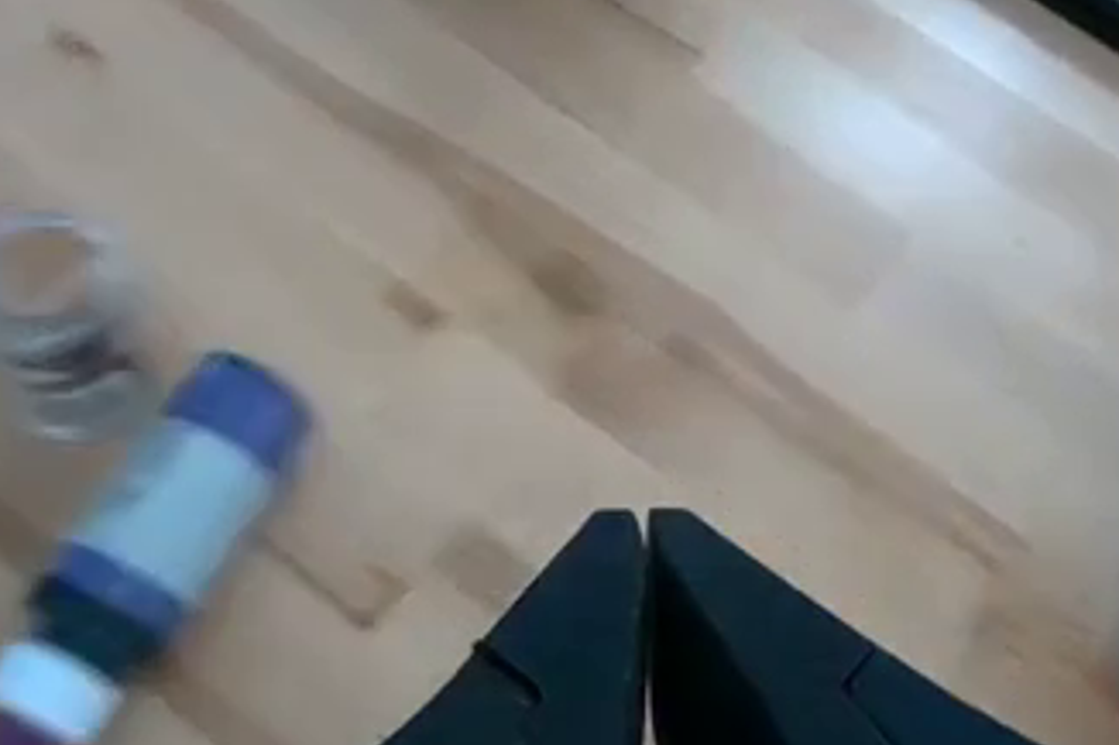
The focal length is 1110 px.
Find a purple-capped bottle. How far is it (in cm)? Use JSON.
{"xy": [142, 557], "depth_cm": 25.5}
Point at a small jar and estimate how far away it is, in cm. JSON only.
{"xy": [42, 276], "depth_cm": 25.5}
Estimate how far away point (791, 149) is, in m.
0.388
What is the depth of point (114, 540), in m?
0.254
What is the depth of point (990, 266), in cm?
37.9
